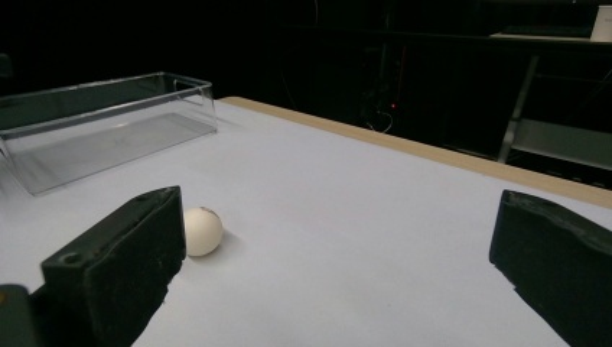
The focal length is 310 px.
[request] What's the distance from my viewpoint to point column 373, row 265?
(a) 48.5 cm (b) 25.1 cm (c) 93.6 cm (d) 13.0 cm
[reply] b
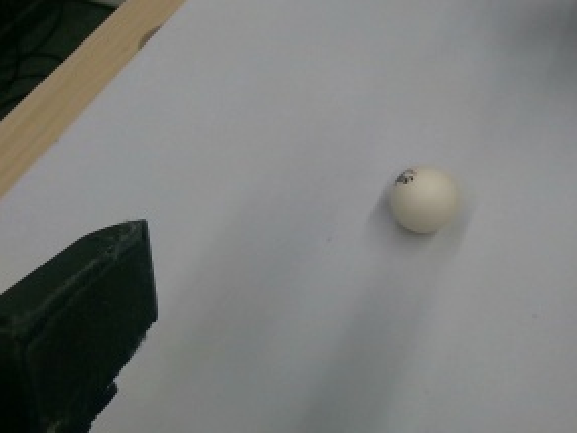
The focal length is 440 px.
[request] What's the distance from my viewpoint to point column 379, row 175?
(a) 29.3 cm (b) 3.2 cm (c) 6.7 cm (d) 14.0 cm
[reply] a
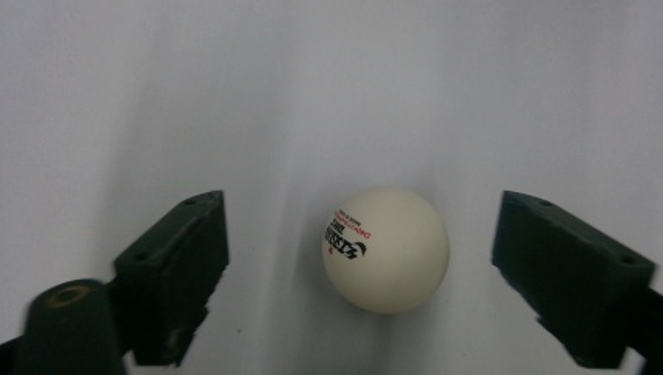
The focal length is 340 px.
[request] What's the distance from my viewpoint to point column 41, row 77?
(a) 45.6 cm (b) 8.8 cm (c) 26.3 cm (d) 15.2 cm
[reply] d
